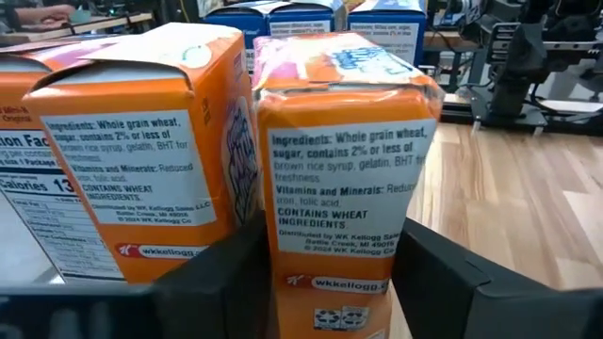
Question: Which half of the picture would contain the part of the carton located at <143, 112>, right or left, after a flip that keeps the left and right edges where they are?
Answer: Left.

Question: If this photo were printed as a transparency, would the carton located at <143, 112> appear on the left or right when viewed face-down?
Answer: Right.

